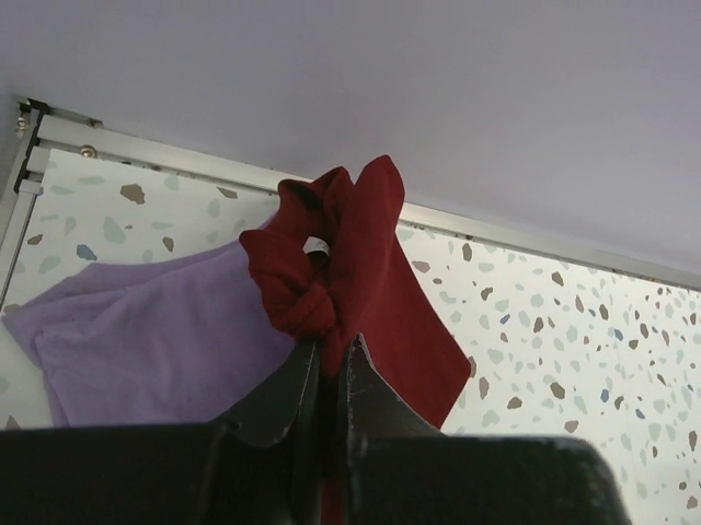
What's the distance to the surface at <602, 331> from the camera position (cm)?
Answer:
The camera is 50.0 cm from the surface at <602, 331>.
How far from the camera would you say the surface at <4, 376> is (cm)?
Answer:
Somewhere near 27.1 cm.
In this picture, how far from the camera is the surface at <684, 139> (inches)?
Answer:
13.0 in from the camera.
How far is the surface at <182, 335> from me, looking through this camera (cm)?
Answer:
Around 30.2 cm.
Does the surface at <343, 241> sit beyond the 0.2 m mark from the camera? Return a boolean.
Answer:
False
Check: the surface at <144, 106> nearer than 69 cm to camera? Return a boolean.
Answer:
True
